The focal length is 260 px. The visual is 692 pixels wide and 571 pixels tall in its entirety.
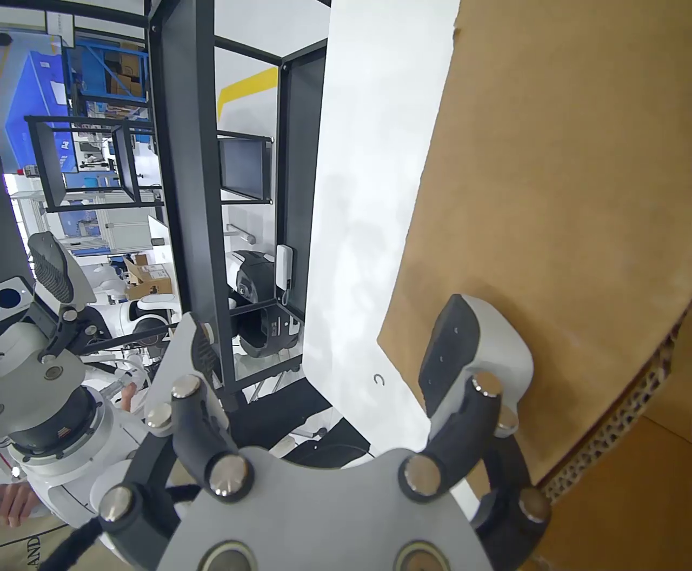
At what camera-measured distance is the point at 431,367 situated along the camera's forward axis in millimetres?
97

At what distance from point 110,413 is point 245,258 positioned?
1.143 meters

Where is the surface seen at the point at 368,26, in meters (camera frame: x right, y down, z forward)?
(0.034, -0.289, 0.262)

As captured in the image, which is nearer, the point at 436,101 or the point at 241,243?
the point at 436,101

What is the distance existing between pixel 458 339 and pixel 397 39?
31.4cm

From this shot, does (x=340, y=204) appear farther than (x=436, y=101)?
Yes

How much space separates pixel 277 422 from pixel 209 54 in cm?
93.7

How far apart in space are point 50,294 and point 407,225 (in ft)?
0.981

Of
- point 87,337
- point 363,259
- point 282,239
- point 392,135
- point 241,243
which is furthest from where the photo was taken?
point 241,243

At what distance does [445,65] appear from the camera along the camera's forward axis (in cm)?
21.8

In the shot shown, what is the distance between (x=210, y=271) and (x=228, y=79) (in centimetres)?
184.4

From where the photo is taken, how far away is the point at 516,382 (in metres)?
0.076

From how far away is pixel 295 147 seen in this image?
78.9 centimetres

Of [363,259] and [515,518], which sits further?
[363,259]

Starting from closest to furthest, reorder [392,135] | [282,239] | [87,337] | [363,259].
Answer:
1. [87,337]
2. [392,135]
3. [363,259]
4. [282,239]

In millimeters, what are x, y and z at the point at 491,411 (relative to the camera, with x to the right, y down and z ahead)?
(40, 32, 67)

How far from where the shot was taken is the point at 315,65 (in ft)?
2.156

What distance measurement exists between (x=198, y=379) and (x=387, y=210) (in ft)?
0.894

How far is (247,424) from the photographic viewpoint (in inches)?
32.67

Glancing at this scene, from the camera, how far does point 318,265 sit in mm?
421

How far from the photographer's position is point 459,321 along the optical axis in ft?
0.298

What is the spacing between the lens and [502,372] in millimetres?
75

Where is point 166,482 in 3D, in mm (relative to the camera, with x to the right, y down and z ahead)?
(-48, 54, 72)
